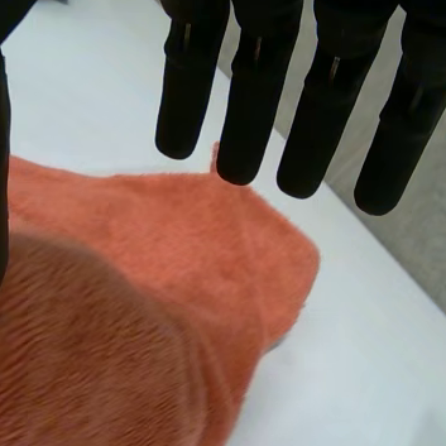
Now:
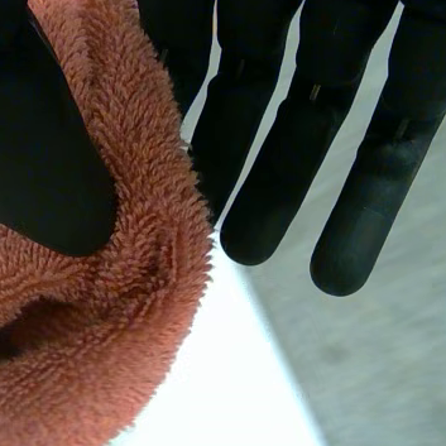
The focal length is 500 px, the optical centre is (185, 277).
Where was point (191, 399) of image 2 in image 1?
[344, 335]
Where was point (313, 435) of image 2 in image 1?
out of view
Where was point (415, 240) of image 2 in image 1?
out of view
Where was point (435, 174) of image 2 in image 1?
out of view
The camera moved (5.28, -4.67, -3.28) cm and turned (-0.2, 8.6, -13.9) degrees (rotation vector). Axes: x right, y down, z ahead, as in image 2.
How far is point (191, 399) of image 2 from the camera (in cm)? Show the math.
Same point in image 1: (344, 335)
Lens distortion: small
With the camera's turn undone = (344, 335) rotated by (0.2, -8.6, 13.9) degrees = (248, 358)
Disparity in x = 248 - 191 = 57 px
Pixels from centre = 248 - 185 = 63 px
Depth = (focal length × move right - pixels from centre × move ahead) / disparity = (500 × 5.28 - 63 × (-3.28)) / 57 = (2640 - (-206.64)) / 57 = 2846.64 / 57 = 49.9 cm
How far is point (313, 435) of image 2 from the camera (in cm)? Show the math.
Same point in image 1: out of view, so can't triangulate
Estimated depth ≈ 66.7 cm
